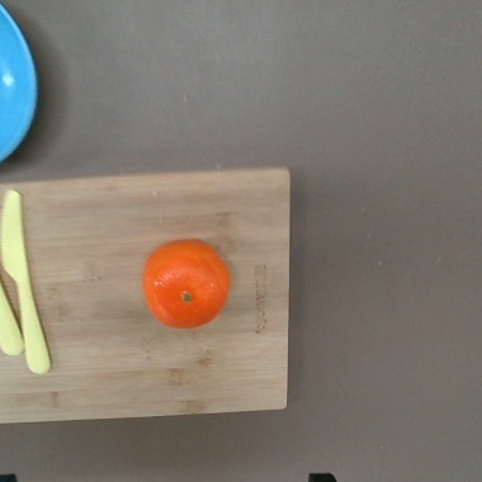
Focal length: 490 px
[request] How wide is the orange @ [187, 277], for grasping purposes, in centimetres? Tell me briefly.
[reply] The orange @ [187, 277]: about 7.1 centimeters.
